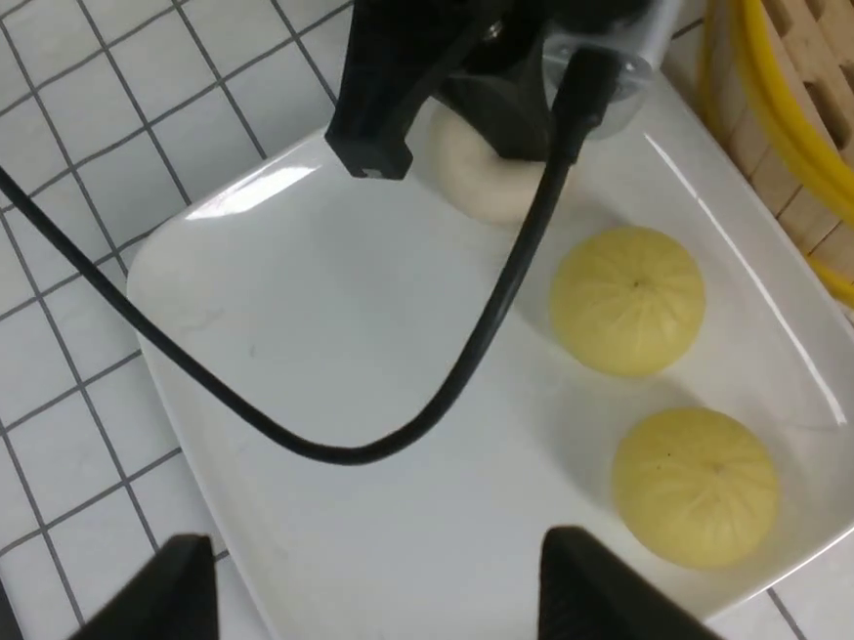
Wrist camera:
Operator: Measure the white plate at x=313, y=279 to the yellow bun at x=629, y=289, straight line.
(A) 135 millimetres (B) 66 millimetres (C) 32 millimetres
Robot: A
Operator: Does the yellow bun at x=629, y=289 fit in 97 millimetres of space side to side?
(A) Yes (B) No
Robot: A
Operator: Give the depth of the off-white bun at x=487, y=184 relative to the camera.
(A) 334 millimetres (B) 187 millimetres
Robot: A
